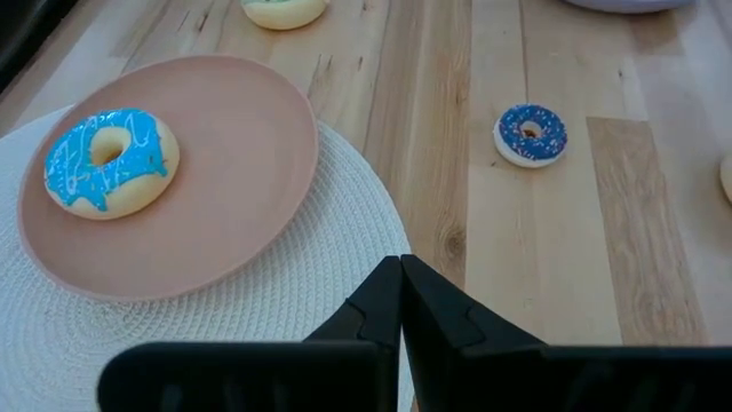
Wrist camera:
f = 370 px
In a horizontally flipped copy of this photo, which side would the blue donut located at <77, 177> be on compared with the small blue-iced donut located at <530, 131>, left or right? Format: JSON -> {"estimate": "right"}
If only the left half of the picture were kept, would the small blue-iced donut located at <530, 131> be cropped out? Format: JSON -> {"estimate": "yes"}
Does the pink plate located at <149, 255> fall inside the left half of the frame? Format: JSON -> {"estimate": "yes"}
